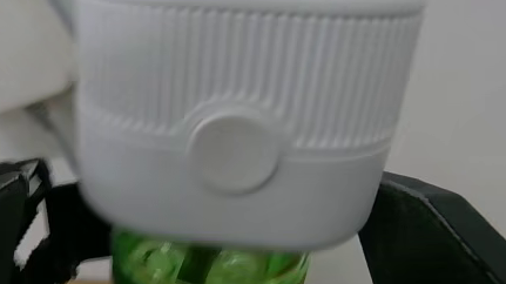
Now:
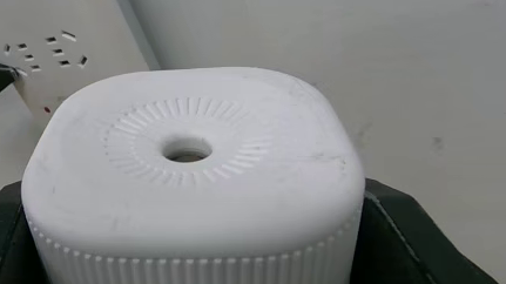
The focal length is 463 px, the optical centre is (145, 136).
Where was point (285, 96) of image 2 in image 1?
moved
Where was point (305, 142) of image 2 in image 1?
moved
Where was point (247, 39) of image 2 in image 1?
out of view
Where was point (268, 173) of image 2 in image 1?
moved
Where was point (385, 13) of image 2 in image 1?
out of view
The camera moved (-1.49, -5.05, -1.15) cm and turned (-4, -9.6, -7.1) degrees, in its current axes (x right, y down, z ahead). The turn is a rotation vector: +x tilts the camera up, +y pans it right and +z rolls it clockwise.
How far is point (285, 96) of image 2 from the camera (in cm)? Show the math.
In image 1: it moved, so can't triangulate
Estimated depth: about 9.2 cm
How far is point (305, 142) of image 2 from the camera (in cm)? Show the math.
In image 1: it moved, so can't triangulate
Estimated depth: about 7.7 cm
